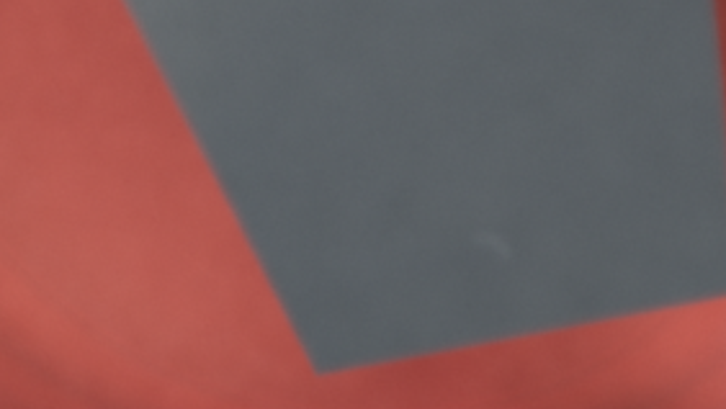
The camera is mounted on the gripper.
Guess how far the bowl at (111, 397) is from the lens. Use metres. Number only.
0.130
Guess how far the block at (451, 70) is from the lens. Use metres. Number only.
0.063
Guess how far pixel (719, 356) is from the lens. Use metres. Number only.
0.118
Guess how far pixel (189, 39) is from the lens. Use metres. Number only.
0.063
